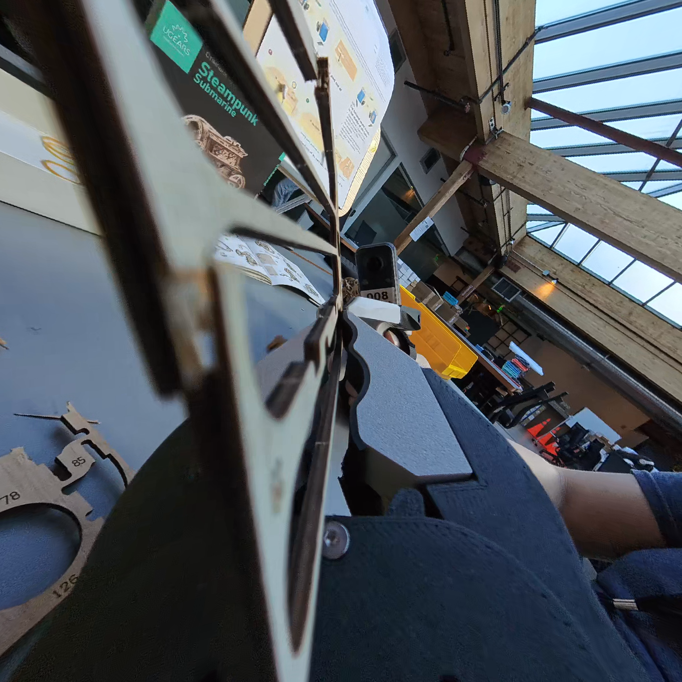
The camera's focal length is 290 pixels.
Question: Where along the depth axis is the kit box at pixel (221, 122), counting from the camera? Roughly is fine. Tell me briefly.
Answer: Somewhere near 380 mm.

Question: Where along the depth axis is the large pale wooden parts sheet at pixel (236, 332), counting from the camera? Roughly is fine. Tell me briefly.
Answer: Somewhere near 40 mm.

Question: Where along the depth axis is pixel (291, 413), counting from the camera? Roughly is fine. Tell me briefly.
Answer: Somewhere near 60 mm.

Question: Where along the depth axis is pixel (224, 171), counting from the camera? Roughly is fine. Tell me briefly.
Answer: Somewhere near 425 mm.

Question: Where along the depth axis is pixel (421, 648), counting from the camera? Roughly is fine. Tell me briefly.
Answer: Somewhere near 39 mm.

